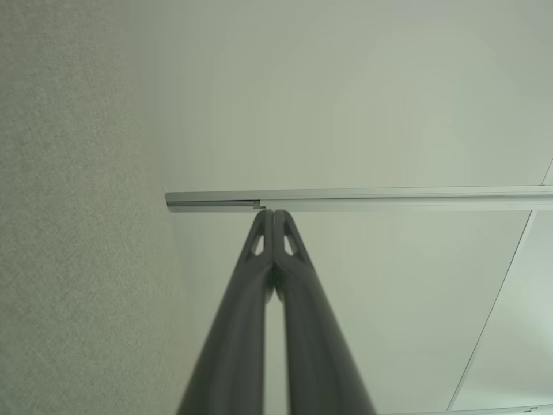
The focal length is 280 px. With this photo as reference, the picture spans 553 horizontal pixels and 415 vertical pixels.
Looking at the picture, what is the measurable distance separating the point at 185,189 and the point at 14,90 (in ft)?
1.835

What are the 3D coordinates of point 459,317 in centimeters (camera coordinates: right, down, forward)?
(55.8, 33.5, 84.8)

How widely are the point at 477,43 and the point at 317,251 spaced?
60.2 cm

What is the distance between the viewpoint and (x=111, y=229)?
0.266 metres

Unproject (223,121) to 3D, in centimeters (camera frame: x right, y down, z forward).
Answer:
(-12.2, -19.9, 64.8)

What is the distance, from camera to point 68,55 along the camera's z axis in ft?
0.704

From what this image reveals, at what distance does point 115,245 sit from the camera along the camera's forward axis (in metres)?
0.273

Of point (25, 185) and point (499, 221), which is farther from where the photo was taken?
point (499, 221)

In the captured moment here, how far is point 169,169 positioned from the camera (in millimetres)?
702

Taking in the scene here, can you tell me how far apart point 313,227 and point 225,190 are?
0.249 meters

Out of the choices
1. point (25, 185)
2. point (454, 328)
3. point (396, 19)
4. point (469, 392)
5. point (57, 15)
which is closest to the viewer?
point (25, 185)

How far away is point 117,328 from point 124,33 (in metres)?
0.309

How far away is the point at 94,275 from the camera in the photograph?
24.1 centimetres

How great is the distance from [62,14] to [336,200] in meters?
0.621

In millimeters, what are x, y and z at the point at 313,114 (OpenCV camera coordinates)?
(85, -215, 640)

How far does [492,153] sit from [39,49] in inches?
32.81

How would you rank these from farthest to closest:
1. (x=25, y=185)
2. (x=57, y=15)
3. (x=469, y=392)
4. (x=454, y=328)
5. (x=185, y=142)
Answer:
1. (x=469, y=392)
2. (x=454, y=328)
3. (x=185, y=142)
4. (x=57, y=15)
5. (x=25, y=185)

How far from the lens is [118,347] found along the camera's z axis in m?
0.272

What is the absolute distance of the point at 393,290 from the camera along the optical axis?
2.681ft

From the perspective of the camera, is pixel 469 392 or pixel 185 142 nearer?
pixel 185 142

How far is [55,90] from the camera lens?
0.660 ft

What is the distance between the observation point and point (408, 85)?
1.995 ft
